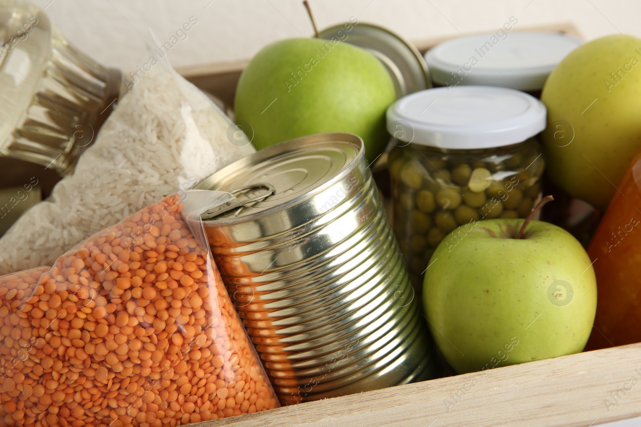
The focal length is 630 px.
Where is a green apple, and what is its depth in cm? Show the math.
Location: (509, 294)
Endpoints: (424, 305), (595, 284)
Size in pixels = √((595 - 424)² + (305 - 284)²) = 172 px
Real size ≈ 7.2 cm
Depth = focal length × real size / size in pixels = 630 × 7.2 / 172 = 26.4 cm
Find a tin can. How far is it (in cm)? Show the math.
Location: (317, 271)
Endpoints: (267, 148), (367, 390)
Size in pixels = √((367 - 267)² + (390 - 148)²) = 262 px
Real size ≈ 10.6 cm
Depth = focal length × real size / size in pixels = 630 × 10.6 / 262 = 25.5 cm
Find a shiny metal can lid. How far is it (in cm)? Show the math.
Location: (282, 175)
Endpoints: (202, 215), (361, 142)
Size in pixels = √((361 - 202)² + (215 - 142)²) = 175 px
Real size ≈ 7.5 cm
Depth = focal length × real size / size in pixels = 630 × 7.5 / 175 = 27.0 cm
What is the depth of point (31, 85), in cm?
31.3
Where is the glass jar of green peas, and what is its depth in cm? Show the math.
Location: (460, 164)
Endpoints: (399, 241), (518, 91)
Size in pixels = √((518 - 399)² + (241 - 91)²) = 191 px
Real size ≈ 9.2 cm
Depth = focal length × real size / size in pixels = 630 × 9.2 / 191 = 30.3 cm
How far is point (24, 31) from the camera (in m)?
0.315
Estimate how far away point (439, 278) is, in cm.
27.4
